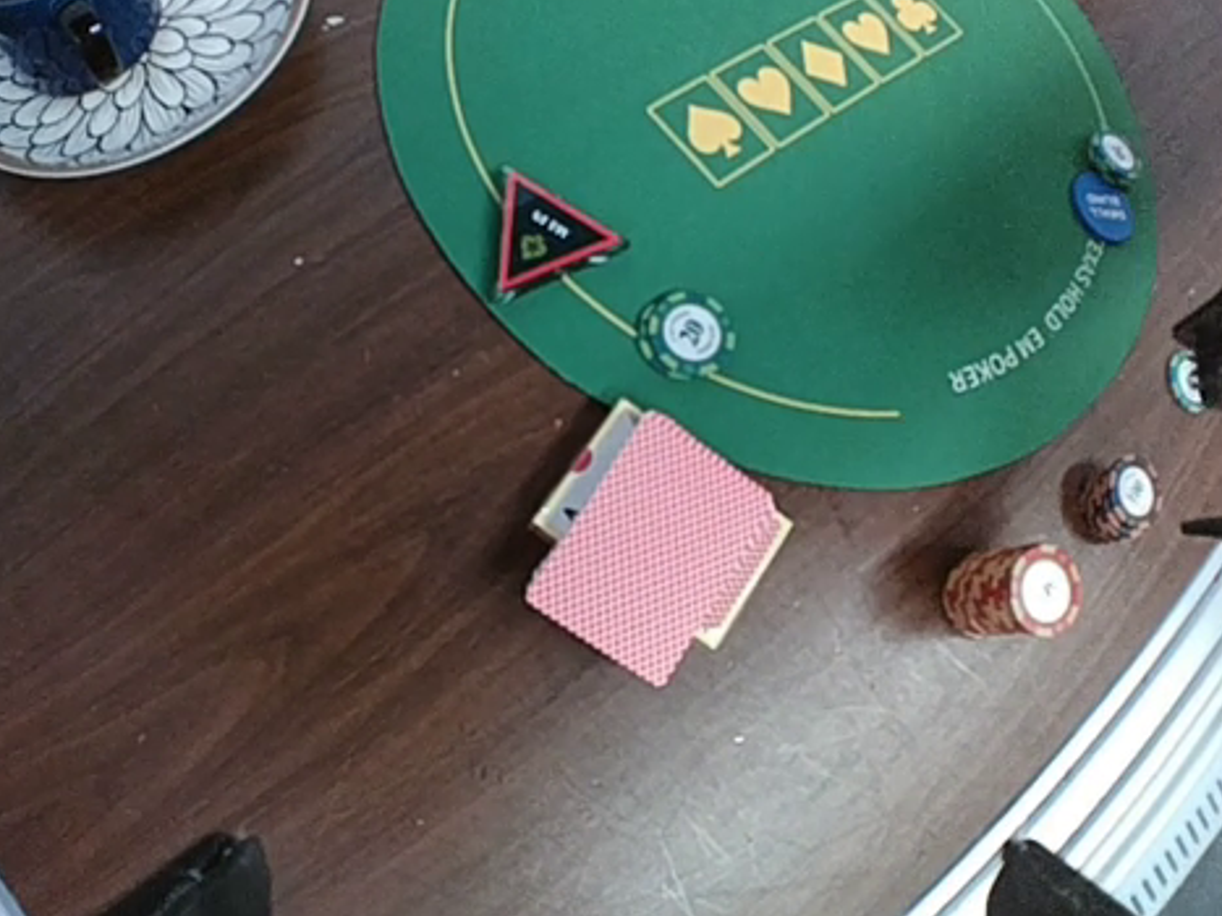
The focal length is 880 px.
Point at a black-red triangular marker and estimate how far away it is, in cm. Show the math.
Location: (553, 236)
Edge pixels: (504, 233), (624, 243)
Apparent size = √((624 − 504)² + (243 − 233)²) = 120 px
True size ≈ 5.5 cm
Depth = focal length × true size ÷ apparent size = 880 × 5.5 ÷ 120 = 40.3 cm
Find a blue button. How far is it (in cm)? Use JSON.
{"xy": [1100, 202], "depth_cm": 47.0}
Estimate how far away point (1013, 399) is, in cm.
42.8
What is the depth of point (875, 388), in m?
0.413
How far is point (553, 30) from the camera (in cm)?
42.8
